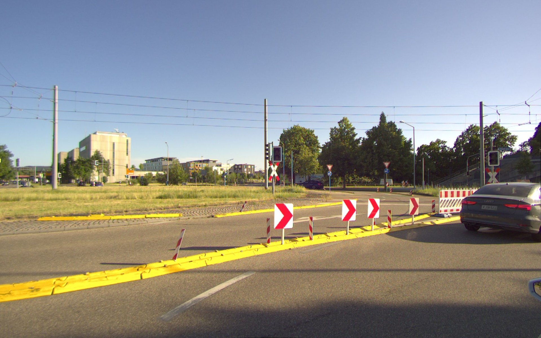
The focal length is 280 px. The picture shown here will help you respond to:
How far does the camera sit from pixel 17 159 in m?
45.2

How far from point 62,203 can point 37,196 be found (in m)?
4.68

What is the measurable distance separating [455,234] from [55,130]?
28.1m

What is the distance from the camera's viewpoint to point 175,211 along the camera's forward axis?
33.3 feet

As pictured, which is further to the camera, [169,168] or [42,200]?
[169,168]

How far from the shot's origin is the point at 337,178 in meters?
71.4

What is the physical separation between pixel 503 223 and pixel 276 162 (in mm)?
12694

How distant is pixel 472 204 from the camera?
7.16 metres

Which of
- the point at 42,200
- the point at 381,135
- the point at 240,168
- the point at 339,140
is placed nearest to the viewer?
the point at 42,200

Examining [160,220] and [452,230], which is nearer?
[452,230]

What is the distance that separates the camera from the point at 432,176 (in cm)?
7731

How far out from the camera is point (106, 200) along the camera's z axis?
45.1ft

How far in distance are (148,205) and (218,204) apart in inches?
116

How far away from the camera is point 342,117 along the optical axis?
54.3 m

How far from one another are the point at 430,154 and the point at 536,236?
8042cm

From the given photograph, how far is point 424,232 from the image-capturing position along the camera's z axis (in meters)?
7.53

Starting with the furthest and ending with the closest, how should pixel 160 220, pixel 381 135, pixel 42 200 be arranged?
pixel 381 135
pixel 42 200
pixel 160 220

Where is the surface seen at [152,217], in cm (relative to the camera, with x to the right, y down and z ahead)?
(-385, 144, 891)

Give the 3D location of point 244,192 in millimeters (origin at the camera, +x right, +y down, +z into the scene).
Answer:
(-1762, 1280, 17446)

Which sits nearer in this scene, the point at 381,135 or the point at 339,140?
the point at 381,135

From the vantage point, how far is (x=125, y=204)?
11640 mm

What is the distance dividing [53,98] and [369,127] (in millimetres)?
42268

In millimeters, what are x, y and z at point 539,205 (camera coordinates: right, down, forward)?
(6548, 811, 6811)
